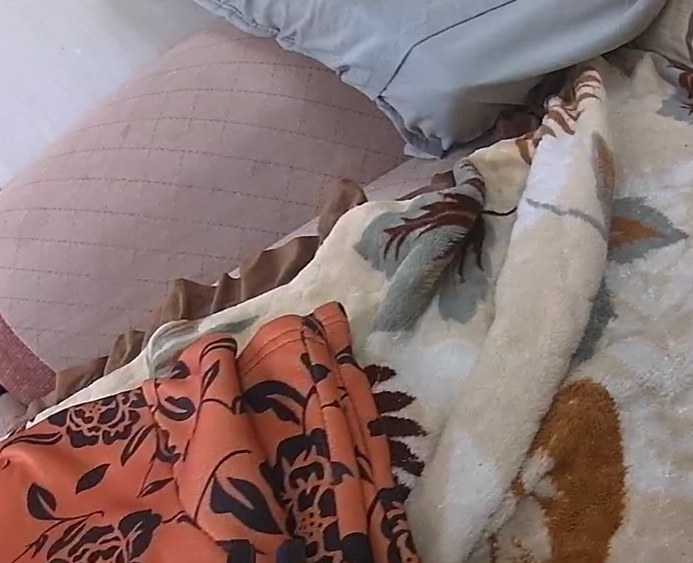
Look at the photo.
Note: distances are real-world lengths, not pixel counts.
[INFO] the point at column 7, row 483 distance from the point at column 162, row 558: 158 mm
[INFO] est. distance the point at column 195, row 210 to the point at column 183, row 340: 171 mm
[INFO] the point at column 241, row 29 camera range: 435 mm
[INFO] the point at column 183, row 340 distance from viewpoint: 331 mm
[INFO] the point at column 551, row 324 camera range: 195 mm
